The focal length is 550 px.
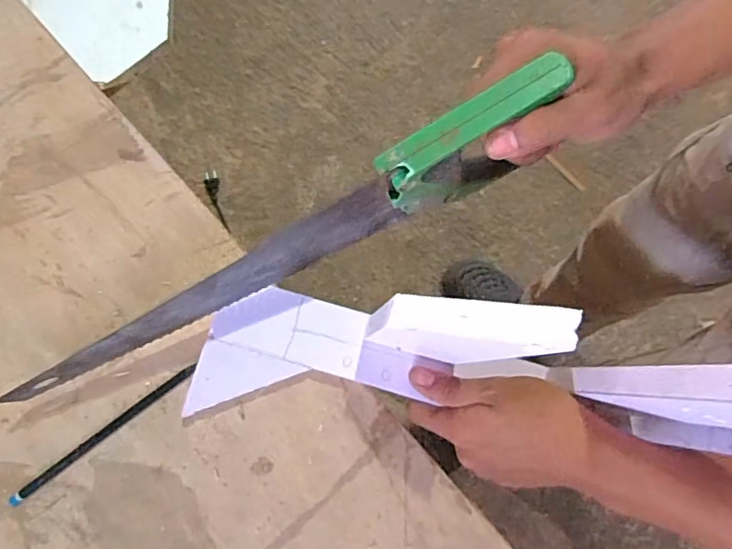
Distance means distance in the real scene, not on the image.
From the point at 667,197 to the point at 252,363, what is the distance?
19.86 inches

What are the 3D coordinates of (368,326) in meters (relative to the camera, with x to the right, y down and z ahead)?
(0.001, 0.039, 0.418)

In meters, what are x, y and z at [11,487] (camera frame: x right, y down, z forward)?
(-0.263, 0.159, 0.381)

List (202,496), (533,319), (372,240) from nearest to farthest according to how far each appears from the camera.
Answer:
(533,319) < (202,496) < (372,240)

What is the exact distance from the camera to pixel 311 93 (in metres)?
1.261

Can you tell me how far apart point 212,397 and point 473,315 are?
0.213 metres

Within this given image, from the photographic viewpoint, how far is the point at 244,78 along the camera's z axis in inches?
49.49

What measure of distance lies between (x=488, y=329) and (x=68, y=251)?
33.7cm

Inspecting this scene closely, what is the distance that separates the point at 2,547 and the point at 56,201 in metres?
0.265

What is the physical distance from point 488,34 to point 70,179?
1.157 meters

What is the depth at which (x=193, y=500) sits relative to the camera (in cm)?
39.8

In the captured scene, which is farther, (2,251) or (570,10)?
(570,10)

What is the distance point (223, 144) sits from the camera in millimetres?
1215

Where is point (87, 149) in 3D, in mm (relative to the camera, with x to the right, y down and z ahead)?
(-236, -106, 437)

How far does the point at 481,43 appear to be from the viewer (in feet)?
4.342

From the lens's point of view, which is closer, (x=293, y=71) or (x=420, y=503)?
(x=420, y=503)

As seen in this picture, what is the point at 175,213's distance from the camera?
0.437m

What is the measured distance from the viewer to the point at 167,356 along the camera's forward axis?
411 mm

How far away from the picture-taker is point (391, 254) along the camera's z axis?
1215mm

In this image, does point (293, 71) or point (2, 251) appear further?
point (293, 71)

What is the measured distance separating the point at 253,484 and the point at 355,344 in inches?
5.10

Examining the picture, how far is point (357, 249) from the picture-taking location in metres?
1.201

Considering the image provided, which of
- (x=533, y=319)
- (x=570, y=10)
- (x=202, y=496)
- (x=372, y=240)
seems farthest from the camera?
(x=570, y=10)
